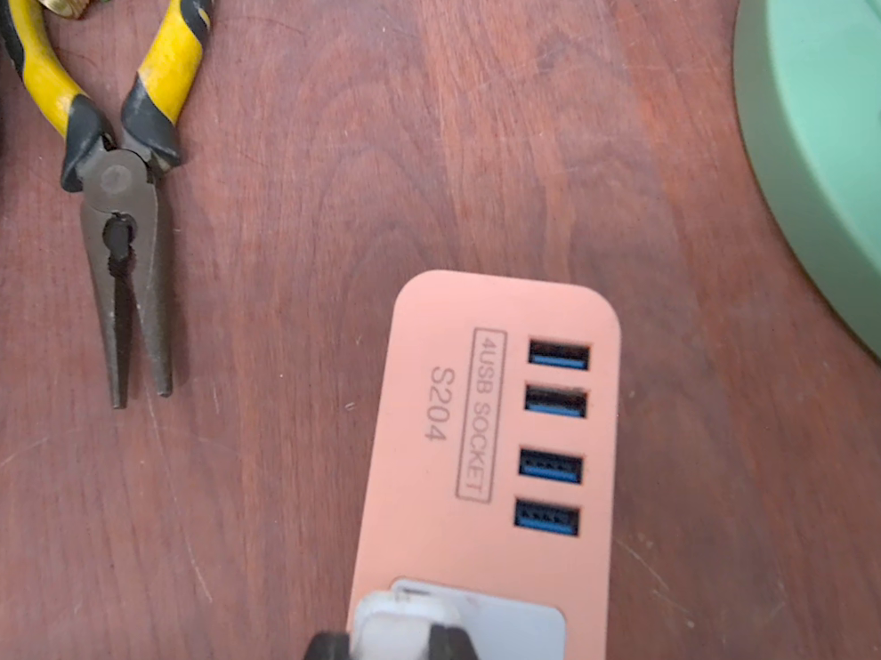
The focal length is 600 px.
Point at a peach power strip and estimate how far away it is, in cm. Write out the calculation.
Pixel: (495, 436)
Endpoints: (357, 558), (609, 571)
Apparent size = sqrt((609 - 357)^2 + (571 - 558)^2) = 252 px
Actual size: about 4.5 cm
Depth = focal length * actual size / apparent size = 600 * 4.5 / 252 = 10.7 cm
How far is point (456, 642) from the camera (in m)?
0.09
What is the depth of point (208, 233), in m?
0.18
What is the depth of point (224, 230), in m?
0.18
